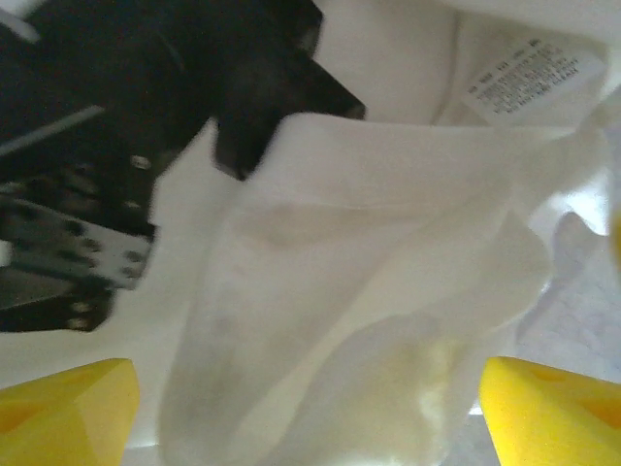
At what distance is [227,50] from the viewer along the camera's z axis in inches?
3.42

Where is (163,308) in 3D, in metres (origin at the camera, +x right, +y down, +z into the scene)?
(-0.045, 0.023, 0.120)

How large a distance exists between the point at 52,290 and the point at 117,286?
14 millimetres

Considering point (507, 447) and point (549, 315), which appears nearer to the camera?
point (507, 447)

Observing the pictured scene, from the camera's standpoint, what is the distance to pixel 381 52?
0.128m

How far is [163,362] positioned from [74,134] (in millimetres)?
82

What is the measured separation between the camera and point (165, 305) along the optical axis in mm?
120

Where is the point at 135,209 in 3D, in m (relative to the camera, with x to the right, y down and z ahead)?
(-0.038, -0.006, 0.085)

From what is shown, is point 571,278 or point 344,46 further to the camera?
point 571,278

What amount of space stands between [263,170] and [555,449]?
8.6cm

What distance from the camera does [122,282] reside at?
0.094 m

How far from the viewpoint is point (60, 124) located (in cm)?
7.1

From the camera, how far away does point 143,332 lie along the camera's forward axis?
0.393ft

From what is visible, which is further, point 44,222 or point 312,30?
point 312,30

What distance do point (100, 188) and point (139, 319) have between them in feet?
0.176

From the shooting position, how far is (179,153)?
3.44 inches

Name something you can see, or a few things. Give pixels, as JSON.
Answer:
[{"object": "neck tag", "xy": [532, 72]}]

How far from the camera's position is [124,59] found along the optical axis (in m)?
0.074
